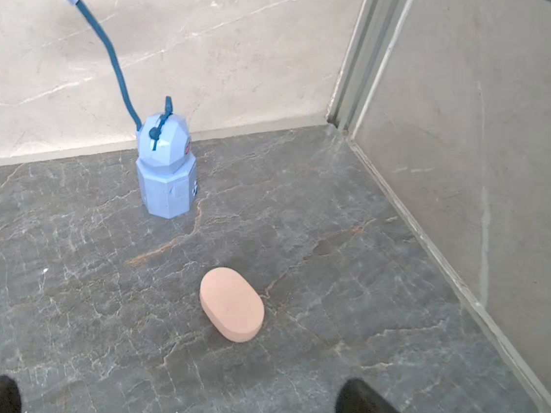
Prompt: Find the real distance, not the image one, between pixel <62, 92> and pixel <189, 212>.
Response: It's about 21.4 centimetres.

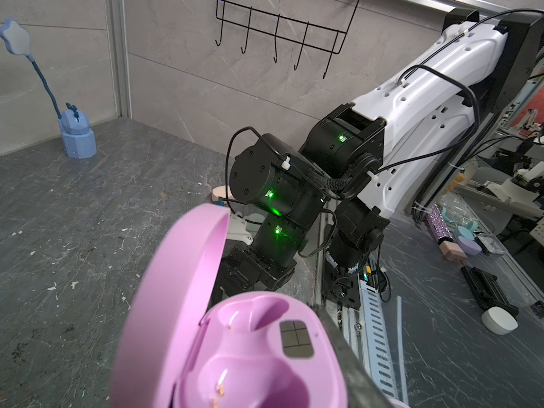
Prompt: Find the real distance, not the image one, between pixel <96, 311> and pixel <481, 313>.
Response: It's about 70.7 centimetres.

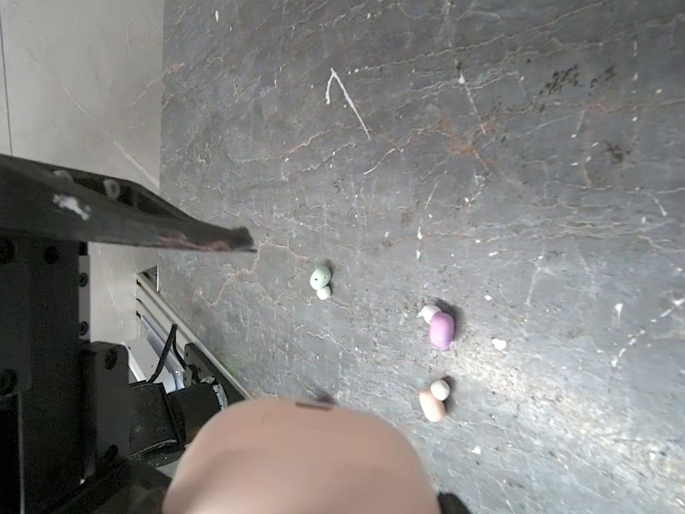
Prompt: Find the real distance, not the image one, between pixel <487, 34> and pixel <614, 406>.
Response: It's about 20.3 centimetres.

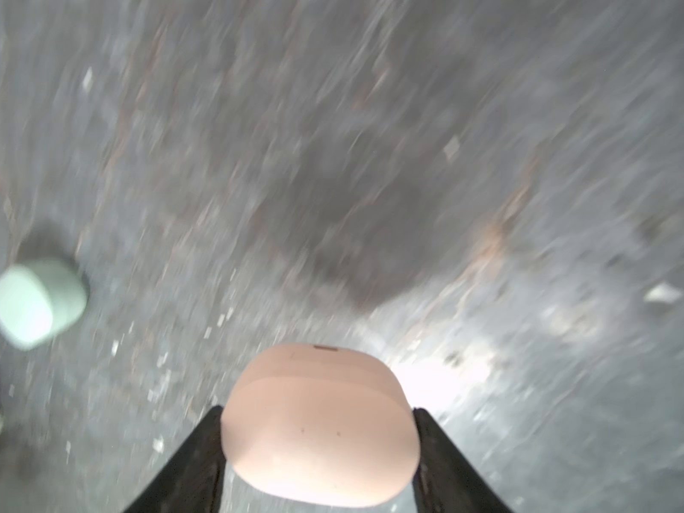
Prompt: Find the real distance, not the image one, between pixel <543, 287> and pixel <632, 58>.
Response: It's about 7.1 centimetres.

